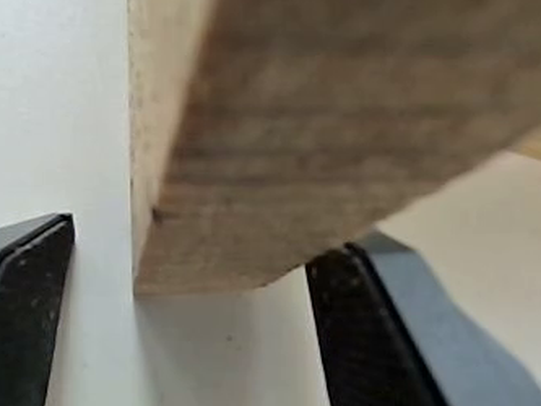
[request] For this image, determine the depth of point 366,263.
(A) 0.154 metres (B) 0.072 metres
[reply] B
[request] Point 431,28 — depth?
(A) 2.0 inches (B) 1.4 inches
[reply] B
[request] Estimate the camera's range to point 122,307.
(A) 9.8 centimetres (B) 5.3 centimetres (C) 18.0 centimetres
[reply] A
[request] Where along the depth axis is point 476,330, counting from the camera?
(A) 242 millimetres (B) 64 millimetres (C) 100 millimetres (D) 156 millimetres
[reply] B
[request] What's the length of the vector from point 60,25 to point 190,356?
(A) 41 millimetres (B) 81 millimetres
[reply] B
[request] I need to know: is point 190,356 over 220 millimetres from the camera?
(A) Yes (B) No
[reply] B
